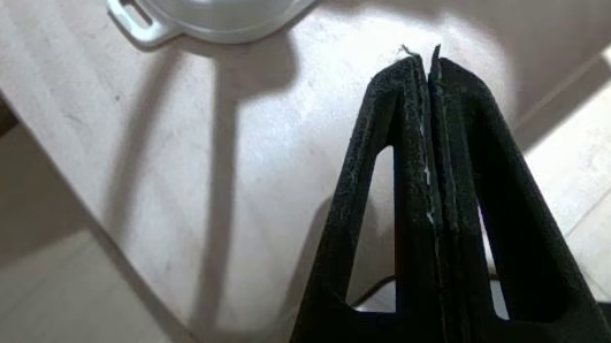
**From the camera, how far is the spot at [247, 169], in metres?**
0.191 m

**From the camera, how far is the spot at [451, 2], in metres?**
0.199 m

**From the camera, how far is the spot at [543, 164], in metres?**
0.914 m

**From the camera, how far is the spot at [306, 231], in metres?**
0.194 m

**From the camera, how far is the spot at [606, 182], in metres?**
0.906 m

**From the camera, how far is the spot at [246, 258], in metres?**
0.191 m

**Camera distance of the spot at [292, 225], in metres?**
0.193 m

